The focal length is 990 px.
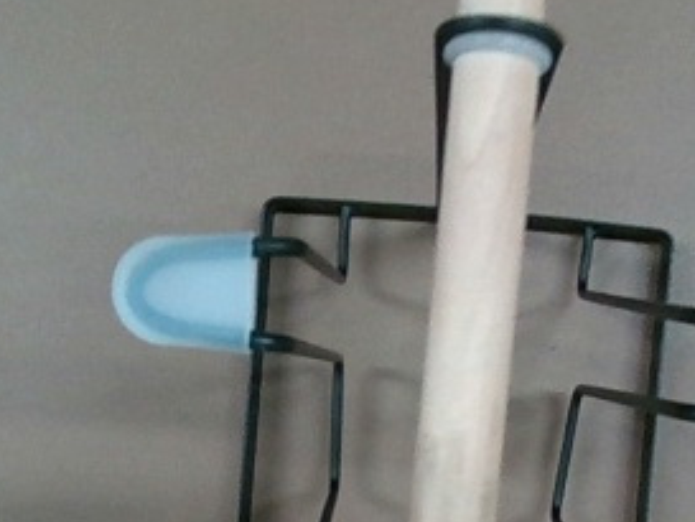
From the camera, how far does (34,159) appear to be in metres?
0.34

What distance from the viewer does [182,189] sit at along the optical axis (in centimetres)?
33.8

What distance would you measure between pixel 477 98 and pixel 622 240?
18.3cm

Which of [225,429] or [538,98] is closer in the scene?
[538,98]

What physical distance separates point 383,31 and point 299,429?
133 millimetres

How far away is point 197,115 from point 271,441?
0.360 feet

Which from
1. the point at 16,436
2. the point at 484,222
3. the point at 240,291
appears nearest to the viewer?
the point at 484,222

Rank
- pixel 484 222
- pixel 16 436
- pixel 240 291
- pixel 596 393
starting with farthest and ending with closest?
pixel 16 436, pixel 596 393, pixel 240 291, pixel 484 222

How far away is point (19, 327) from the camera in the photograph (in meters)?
0.34

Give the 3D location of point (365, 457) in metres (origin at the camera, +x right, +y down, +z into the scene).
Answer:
(0.006, 0.065, 0.321)

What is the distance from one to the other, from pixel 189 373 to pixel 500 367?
0.20 meters

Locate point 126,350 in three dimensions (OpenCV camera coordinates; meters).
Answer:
(-0.073, 0.030, 0.334)

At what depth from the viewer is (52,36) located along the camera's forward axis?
34.8 cm

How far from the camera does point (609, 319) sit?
31.8cm

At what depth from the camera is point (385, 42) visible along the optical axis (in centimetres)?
33.7

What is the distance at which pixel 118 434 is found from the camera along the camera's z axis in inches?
13.01

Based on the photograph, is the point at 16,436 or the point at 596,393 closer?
the point at 596,393

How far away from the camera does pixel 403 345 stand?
12.76 inches

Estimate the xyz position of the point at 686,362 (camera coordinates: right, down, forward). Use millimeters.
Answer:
(111, 33, 314)

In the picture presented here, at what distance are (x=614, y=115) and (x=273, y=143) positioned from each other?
0.367ft

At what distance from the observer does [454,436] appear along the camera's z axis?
14.7 centimetres

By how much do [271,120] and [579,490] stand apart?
0.16 metres
